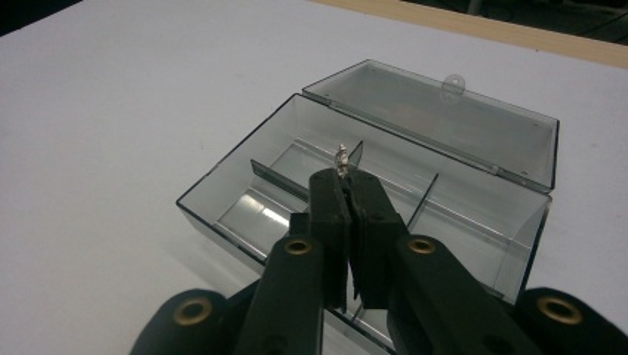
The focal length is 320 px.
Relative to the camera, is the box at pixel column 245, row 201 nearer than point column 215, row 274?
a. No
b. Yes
a. No
